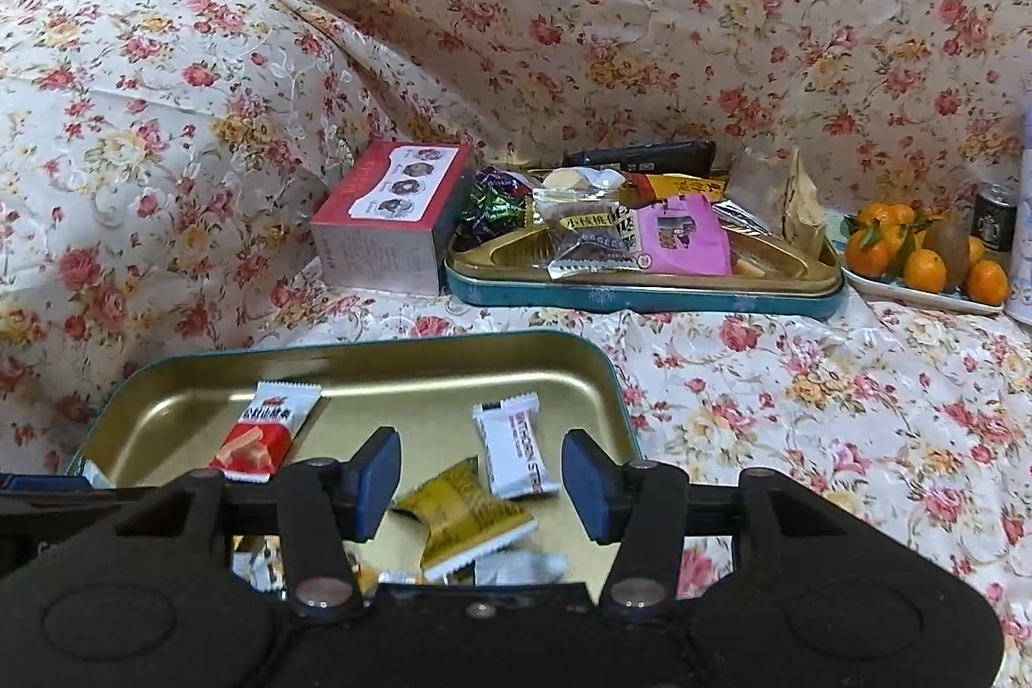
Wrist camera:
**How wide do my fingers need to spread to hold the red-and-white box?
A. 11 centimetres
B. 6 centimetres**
A. 11 centimetres

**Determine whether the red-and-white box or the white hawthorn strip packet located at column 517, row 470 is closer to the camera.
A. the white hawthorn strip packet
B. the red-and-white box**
A. the white hawthorn strip packet

